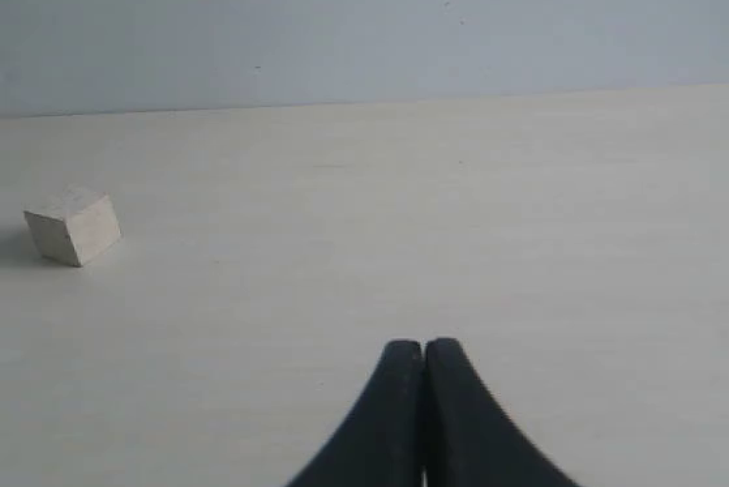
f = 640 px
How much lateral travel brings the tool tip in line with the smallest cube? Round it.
9 inches to the left to line up with the smallest cube.
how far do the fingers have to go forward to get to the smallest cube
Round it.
It's 12 inches.
